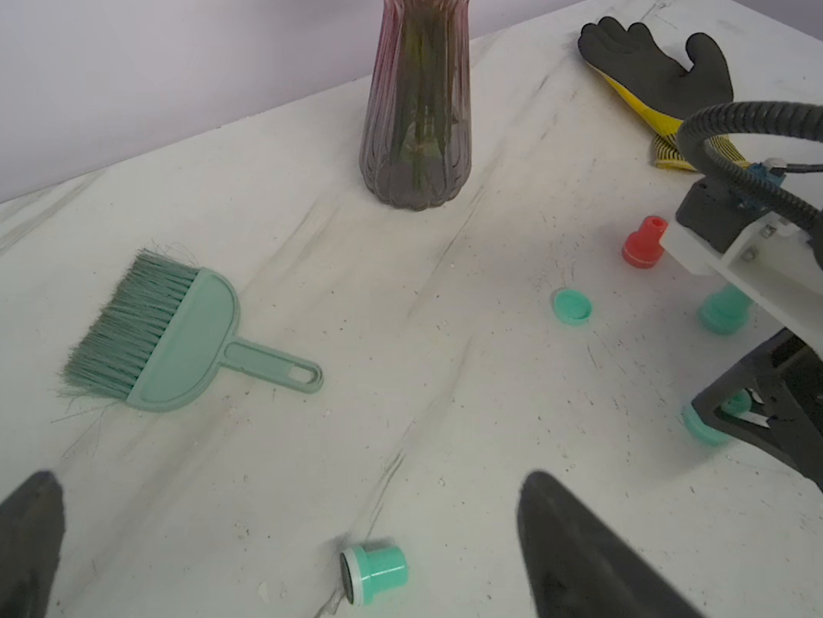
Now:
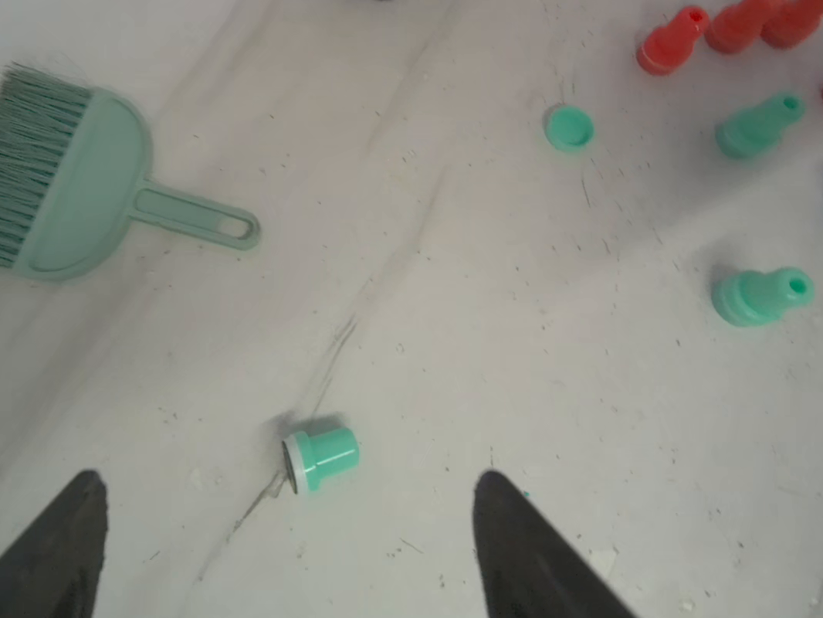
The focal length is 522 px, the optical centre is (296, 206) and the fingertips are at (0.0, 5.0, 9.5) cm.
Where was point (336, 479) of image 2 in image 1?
[388, 596]
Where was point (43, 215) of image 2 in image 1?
[154, 359]
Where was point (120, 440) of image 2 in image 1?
[200, 551]
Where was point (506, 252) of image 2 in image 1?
[529, 404]
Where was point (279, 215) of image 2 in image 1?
[338, 367]
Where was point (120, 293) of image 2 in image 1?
[208, 425]
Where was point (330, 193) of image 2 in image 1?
[379, 351]
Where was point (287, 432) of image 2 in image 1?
[345, 547]
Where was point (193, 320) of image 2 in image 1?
[266, 450]
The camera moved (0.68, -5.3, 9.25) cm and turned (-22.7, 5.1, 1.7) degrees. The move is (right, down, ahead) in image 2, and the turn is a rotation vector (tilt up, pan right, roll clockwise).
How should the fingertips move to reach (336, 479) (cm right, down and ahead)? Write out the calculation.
In image 1: (388, 596)
Lens distortion: small
Without the rotation = (388, 596) rotated by (22.7, -5.1, -1.7) degrees = (335, 333)
Disparity in y = 333 - 479 = -146 px
Pixels from centre = 333 - 206 = 127 px
Depth = (focal length × move down - pixels from centre × move ahead) / disparity = (522 × (-5.3) - 127 × 9.25) / (-146) = (-2766.6 - 1174.75) / (-146) = -3941.35 / (-146) = 27.0 cm
Right of the camera ≈ 2.0 cm
Down from the camera ≈ 13.2 cm
From the fingertips = (right, down, depth) - fingertips = (2.0, 13.2, 27.0) - (0.0, 5.0, 9.5) = (2.0, 8.2, 17.5) cm
If I closed now, would that point be between the fingertips? no
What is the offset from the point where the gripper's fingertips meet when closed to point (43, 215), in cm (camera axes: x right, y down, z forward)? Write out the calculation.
In image 1: (154, 359)
Lens distortion: small
Without the rotation = (154, 359) rotated by (22.7, -5.1, -1.7) degrees = (110, 154)
Disparity in x = 110 - 43 = 67 px
Pixels from centre = 110 - 296 = -186 px
Depth = (focal length × move right - pixels from centre × move ahead) / disparity = (522 × 0.68 - (-186) × 9.25) / 67 = (354.96 - (-1720.5)) / 67 = 2075.46 / 67 = 31.0 cm
Right of the camera = (x - centre x) × depth / focal length = (43 - 296) × 31.0 / 522 = -15.0 cm
Down from the camera = (y - centre y) × depth / focal length = (215 - 206) × 31.0 / 522 = 0.5 cm
From the fingertips = (right, down, depth) - fingertips = (-15.0, 0.5, 31.0) - (0.0, 5.0, 9.5) = (-15.0, -4.5, 21.5) cm
If I closed now, would that point be between the fingertips? no
